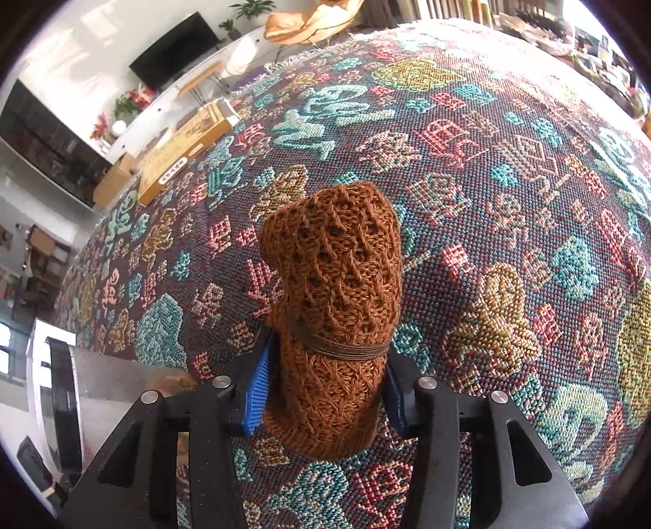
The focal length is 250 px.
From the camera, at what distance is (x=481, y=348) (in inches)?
4.17

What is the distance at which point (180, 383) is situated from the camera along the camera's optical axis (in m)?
0.152

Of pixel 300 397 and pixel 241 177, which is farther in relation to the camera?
pixel 241 177

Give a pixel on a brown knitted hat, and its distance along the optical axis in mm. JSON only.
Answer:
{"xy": [334, 309], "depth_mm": 83}

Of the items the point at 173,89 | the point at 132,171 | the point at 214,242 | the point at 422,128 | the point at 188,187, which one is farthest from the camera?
the point at 132,171

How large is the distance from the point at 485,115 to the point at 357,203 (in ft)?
0.639

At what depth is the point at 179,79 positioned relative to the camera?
162.2cm

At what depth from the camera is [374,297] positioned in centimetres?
8.3

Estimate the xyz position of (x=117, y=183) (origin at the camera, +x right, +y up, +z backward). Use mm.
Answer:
(-2194, 924, -1910)

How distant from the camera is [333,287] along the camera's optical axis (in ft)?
0.273

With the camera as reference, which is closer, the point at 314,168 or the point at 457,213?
the point at 457,213

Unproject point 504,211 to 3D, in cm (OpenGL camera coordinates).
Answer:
(11.9, 3.8, -12.9)

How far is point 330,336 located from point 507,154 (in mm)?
189

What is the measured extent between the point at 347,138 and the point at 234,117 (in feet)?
0.625

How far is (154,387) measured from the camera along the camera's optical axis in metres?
0.129

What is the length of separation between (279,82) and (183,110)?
8.178ft

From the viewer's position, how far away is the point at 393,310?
0.087m

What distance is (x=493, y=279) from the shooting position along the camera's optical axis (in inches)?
4.59

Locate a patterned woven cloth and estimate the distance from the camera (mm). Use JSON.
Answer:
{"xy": [509, 171], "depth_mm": 136}

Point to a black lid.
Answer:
(65, 403)
